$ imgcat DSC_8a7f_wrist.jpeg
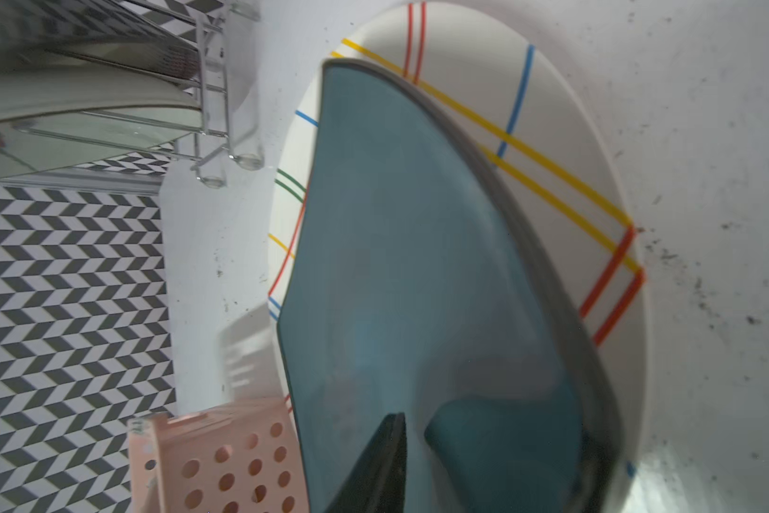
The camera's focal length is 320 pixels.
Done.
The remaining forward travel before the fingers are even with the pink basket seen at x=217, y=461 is 5cm.
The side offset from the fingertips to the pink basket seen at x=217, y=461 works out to 13cm to the left.
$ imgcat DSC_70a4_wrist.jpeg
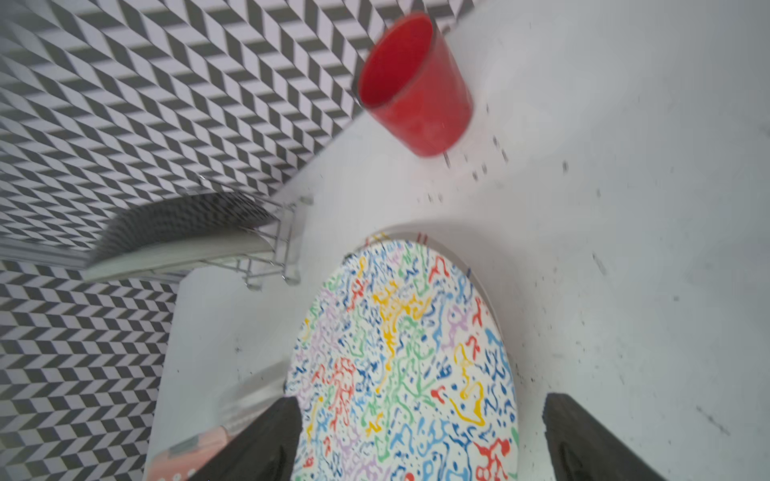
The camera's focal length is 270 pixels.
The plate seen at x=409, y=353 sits 12cm from the gripper's fingertips.
